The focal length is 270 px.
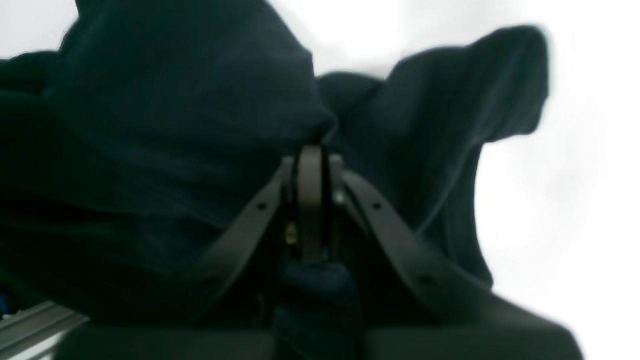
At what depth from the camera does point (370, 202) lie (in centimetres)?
8.5

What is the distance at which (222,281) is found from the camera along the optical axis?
0.057m

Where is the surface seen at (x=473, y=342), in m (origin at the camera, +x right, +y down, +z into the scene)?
(0.022, 0.023, 0.039)

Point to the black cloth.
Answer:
(150, 125)

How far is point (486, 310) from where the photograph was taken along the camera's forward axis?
0.165 feet

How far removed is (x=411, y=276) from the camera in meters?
0.059

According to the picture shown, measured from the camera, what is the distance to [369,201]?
85mm

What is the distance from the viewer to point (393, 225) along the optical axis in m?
0.075

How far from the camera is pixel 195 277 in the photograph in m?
0.059

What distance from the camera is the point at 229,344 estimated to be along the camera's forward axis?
1.56 inches
